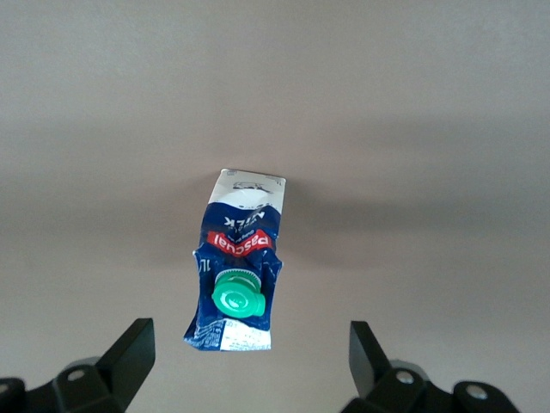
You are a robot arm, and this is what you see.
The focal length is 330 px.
Input: Robot, is the green cap at (237, 297) under 0.073 m from your finger tips?
Output: yes
